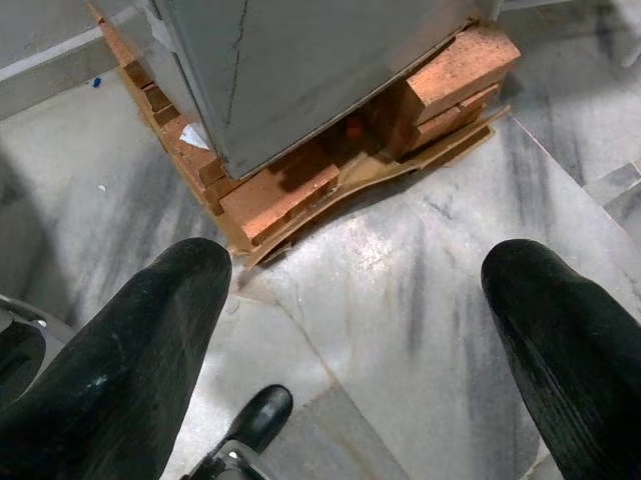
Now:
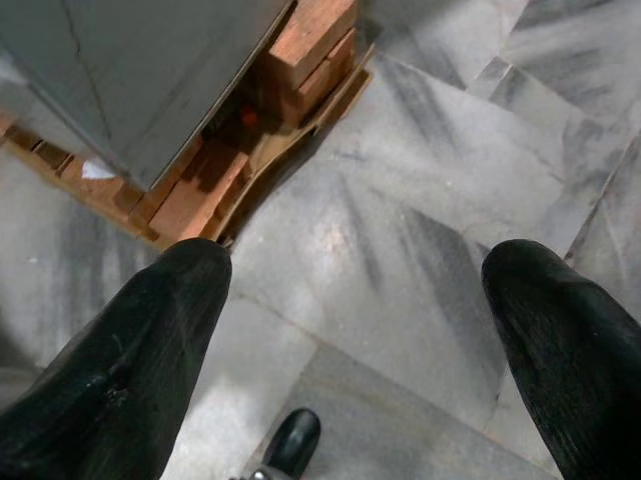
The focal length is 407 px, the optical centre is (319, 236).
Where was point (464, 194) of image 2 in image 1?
hidden
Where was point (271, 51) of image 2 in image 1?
[408, 81]
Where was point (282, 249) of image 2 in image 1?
[335, 274]
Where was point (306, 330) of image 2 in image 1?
[327, 364]
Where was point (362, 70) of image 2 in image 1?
[485, 126]
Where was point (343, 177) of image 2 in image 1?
[422, 226]
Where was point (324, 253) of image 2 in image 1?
[374, 295]
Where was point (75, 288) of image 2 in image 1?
[129, 230]
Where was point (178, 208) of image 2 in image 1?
[254, 196]
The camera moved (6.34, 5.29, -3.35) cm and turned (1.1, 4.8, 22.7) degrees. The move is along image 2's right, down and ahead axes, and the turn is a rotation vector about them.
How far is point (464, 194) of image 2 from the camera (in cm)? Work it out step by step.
Match in image 1: hidden, so can't triangulate
Depth by eye ~ 79.9 cm
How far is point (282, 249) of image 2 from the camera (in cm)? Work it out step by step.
Match in image 1: (335, 274)
Lens distortion: small
Without the rotation = (335, 274) rotated by (-1.1, -4.8, -22.7) degrees = (317, 279)
Disparity in x = 317 - 282 = 35 px
Pixels from centre = 317 - 319 = -2 px
Depth = (focal length * move right - pixels from centre * move ahead) / disparity = (407 * 6.34 - (-2) * (-3.35)) / 35 = (2580.38 - 6.7) / 35 = 2573.68 / 35 = 73.5 cm
